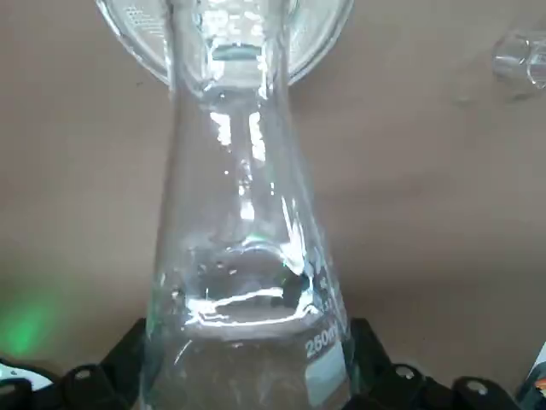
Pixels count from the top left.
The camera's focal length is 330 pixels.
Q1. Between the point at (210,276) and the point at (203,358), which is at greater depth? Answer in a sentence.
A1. As for the point at (210,276) and the point at (203,358), the farther away is the point at (210,276).

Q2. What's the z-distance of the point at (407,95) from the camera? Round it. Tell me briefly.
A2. The depth of the point at (407,95) is 39 cm.

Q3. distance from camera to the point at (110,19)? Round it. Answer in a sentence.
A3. The camera is separated from the point at (110,19) by 31 cm.

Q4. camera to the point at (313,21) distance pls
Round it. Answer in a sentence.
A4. From the viewpoint of this photo, the point at (313,21) is 34 cm away.

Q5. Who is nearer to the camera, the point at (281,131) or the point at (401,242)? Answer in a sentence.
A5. For the point at (281,131) versus the point at (401,242), closer to the camera is the point at (281,131).

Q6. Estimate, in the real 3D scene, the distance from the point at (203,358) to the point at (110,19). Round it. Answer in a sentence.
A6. The straight-line distance between the point at (203,358) and the point at (110,19) is 31 cm.

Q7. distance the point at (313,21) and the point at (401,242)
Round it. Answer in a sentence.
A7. The segment joining the point at (313,21) and the point at (401,242) has a length of 33 cm.

